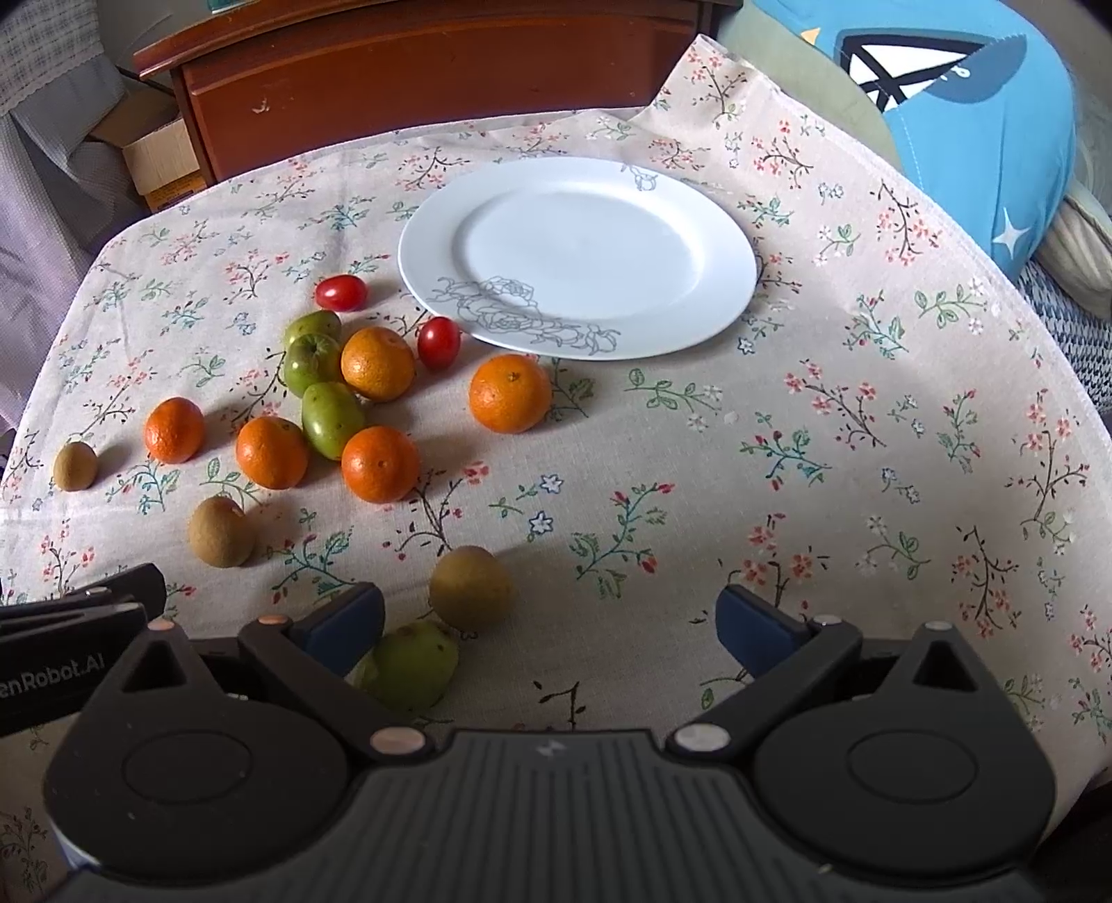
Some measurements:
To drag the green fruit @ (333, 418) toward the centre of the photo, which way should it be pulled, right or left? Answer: right
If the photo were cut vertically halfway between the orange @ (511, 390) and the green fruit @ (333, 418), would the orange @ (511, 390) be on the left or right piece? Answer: right
